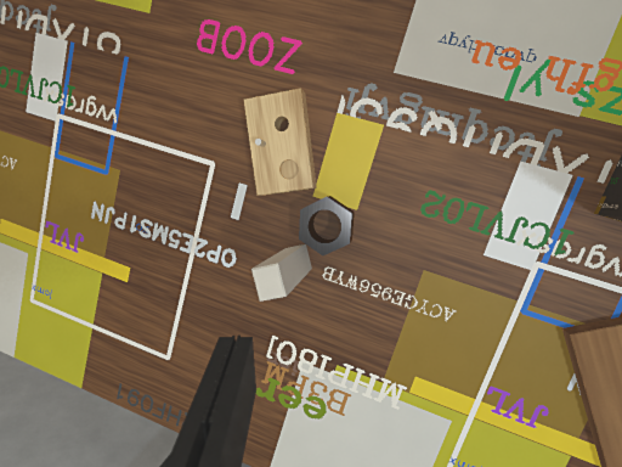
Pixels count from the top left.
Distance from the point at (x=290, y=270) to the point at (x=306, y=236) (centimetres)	3
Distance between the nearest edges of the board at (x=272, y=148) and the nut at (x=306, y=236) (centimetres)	1
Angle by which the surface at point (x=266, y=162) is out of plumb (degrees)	90
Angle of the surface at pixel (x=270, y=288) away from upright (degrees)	90
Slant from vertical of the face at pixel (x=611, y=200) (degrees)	0
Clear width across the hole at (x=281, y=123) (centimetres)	1
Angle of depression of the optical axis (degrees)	76
